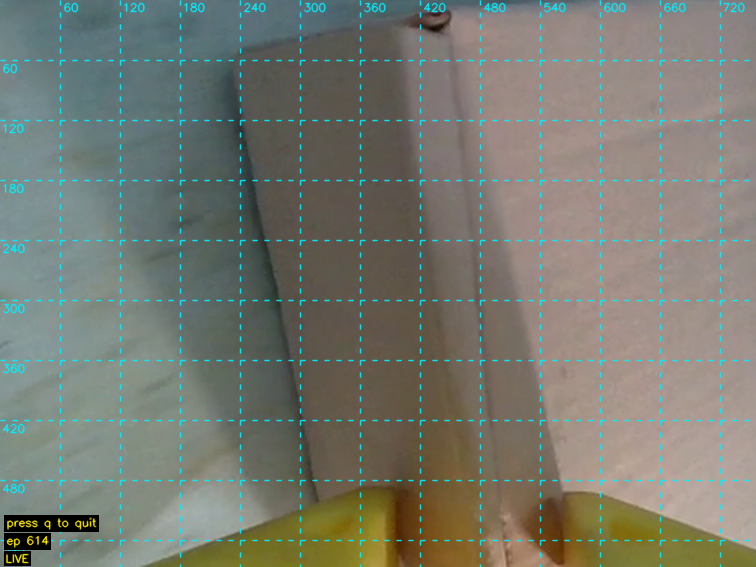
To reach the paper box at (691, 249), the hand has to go right.
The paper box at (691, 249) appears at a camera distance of 0.105 m.
